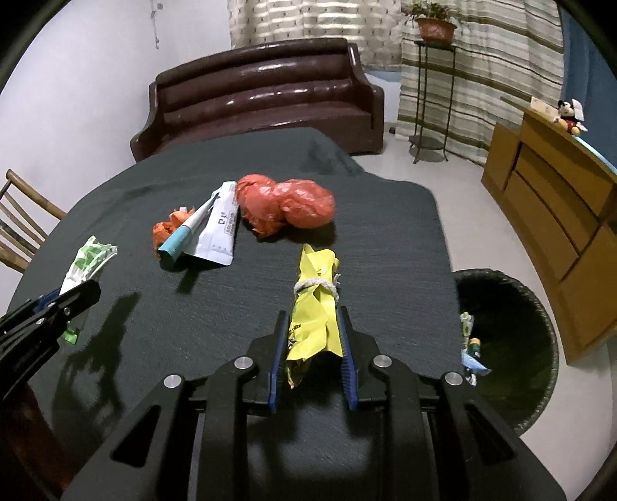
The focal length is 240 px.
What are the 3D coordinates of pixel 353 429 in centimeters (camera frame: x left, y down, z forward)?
(-2.1, 8.8, 9.7)

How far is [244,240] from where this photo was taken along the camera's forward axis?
8.05 inches

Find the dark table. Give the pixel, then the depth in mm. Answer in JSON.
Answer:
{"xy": [386, 247], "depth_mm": 182}

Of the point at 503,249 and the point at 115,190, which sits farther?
the point at 503,249

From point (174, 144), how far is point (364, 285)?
5.942 feet

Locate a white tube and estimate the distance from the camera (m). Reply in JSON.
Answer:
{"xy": [220, 231], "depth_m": 0.189}

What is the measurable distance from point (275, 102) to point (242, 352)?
1.994 meters

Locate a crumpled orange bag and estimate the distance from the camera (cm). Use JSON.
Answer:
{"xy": [168, 227], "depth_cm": 17.7}

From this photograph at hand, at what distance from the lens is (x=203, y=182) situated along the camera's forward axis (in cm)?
29.1

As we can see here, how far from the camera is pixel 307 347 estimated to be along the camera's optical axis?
8.8 centimetres

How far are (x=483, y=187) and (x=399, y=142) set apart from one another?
2.821 ft

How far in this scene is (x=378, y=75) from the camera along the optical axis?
159.5 centimetres

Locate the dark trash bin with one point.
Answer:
[509,347]

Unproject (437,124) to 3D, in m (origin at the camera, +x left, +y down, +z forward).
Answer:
(-1.010, -1.085, 1.495)

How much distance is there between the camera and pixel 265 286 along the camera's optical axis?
6.65 inches

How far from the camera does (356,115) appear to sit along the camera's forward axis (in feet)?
4.560

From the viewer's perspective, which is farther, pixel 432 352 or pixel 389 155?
pixel 389 155

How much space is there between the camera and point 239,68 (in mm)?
1452

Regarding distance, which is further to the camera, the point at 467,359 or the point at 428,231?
the point at 467,359

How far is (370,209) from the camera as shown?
0.218 metres

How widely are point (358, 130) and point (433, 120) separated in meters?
0.696

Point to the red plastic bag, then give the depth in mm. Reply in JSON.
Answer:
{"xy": [287, 206], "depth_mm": 181}
